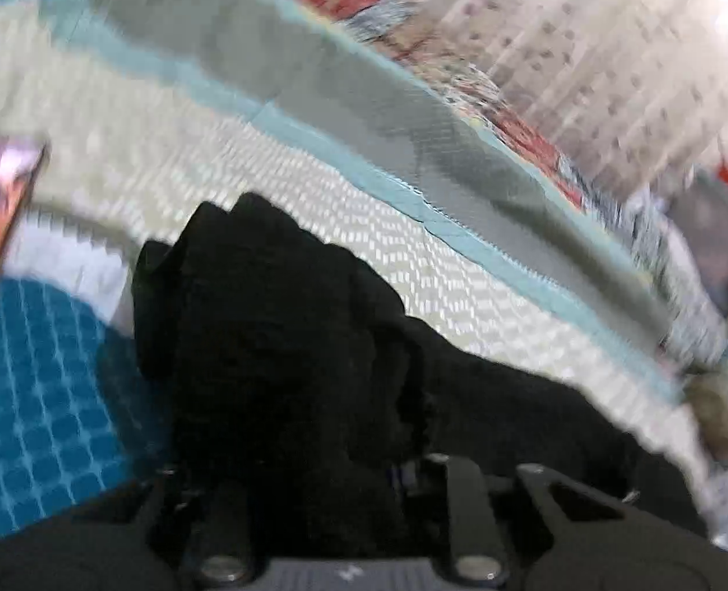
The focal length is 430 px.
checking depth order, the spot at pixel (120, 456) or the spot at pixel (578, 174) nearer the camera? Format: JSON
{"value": "spot at pixel (120, 456)"}
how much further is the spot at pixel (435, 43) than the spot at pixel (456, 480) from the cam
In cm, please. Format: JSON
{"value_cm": 85.0}
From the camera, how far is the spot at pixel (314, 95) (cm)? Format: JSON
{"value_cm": 57.1}
